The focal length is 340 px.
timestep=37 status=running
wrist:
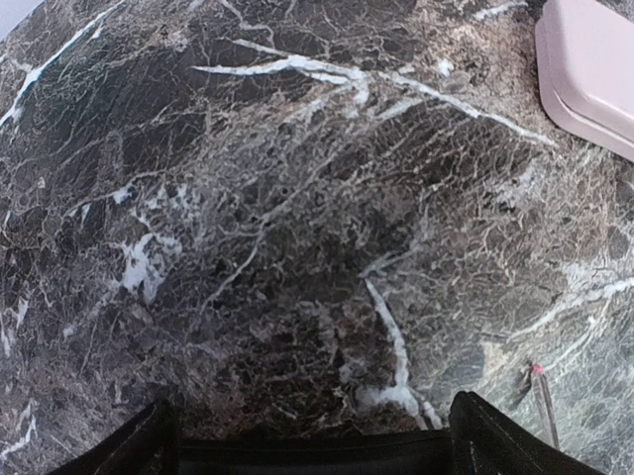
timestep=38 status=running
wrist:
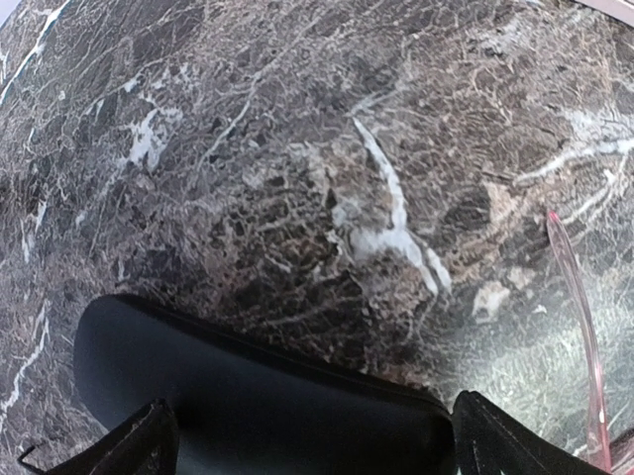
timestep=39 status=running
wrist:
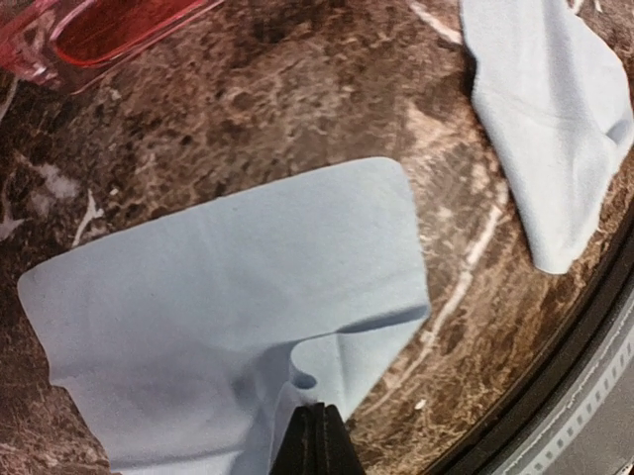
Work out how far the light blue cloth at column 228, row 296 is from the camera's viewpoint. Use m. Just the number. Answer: 0.099
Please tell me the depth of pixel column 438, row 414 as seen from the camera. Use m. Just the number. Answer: 0.128
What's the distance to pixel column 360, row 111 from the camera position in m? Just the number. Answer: 0.098
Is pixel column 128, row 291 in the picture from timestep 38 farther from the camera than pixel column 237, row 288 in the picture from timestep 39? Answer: yes
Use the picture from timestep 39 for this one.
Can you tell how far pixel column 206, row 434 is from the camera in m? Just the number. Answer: 0.105
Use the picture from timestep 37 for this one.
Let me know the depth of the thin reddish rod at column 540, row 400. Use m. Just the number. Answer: 0.113
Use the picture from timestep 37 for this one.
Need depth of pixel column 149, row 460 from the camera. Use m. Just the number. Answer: 0.073
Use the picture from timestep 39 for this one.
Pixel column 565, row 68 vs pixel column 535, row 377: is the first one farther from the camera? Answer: no
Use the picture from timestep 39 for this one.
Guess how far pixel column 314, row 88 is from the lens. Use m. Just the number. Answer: 0.093
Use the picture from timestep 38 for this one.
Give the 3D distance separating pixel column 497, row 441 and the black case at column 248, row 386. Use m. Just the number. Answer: 0.073
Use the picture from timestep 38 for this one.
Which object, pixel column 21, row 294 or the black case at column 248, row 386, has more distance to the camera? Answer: pixel column 21, row 294
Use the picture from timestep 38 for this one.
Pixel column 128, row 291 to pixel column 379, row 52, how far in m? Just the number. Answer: 0.152
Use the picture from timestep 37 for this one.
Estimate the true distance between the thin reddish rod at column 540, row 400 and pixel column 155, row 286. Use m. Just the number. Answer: 0.175
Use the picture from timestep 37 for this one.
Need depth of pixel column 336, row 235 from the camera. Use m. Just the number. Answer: 0.128
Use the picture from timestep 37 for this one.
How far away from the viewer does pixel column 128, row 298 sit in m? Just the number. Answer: 0.133
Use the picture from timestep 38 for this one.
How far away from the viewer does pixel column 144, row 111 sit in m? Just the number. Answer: 0.141
